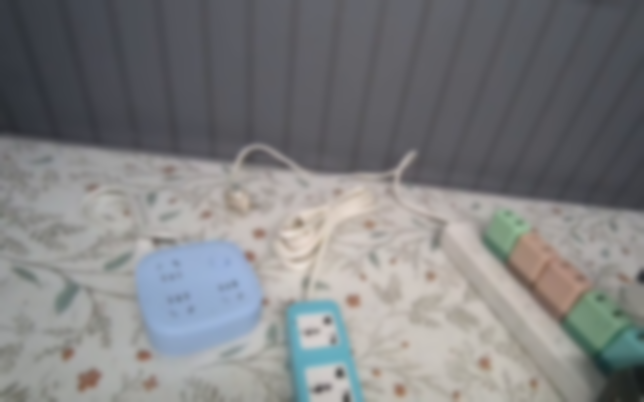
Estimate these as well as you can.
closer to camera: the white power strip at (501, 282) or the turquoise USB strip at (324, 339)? the turquoise USB strip
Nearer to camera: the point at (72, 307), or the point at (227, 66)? the point at (72, 307)
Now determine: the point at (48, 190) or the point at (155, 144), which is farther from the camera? the point at (155, 144)
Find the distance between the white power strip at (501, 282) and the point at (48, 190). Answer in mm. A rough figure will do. 541 mm
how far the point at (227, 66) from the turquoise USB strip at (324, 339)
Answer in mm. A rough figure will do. 394 mm
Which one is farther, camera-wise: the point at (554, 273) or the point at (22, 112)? the point at (22, 112)
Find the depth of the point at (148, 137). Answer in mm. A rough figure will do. 595 mm
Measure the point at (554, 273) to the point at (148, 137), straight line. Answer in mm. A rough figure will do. 582 mm
